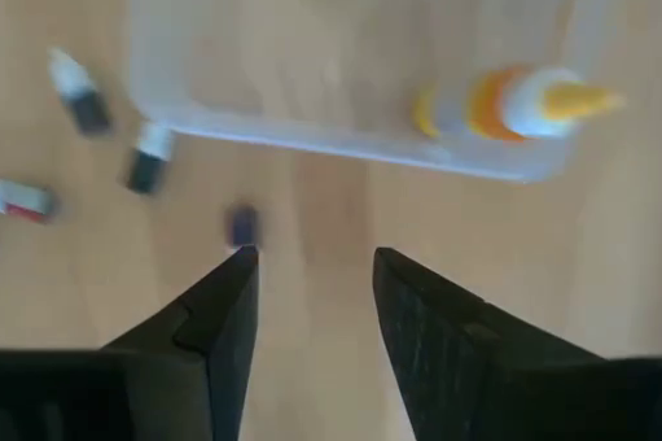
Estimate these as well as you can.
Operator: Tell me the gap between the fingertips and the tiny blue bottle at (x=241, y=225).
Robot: 147 mm
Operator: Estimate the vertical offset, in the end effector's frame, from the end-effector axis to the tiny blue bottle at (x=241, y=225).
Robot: down by 43 mm
